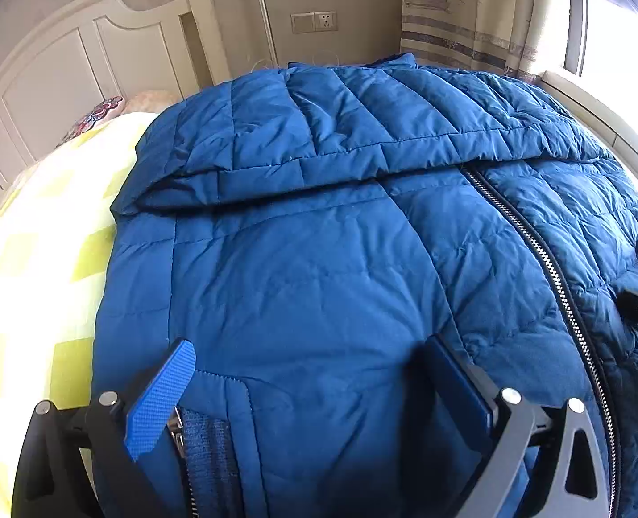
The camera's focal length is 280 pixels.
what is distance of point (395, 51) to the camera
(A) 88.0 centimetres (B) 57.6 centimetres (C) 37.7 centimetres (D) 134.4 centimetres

(A) 88.0 centimetres

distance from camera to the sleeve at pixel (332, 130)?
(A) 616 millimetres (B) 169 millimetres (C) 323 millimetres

(B) 169 millimetres

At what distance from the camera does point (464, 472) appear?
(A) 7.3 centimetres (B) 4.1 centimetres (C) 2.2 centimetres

(A) 7.3 centimetres

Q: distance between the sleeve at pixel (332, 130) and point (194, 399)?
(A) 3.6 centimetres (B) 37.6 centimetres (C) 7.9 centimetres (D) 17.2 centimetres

(D) 17.2 centimetres

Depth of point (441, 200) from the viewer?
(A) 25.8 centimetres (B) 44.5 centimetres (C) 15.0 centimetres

(C) 15.0 centimetres

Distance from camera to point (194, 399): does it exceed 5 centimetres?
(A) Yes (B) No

(A) Yes

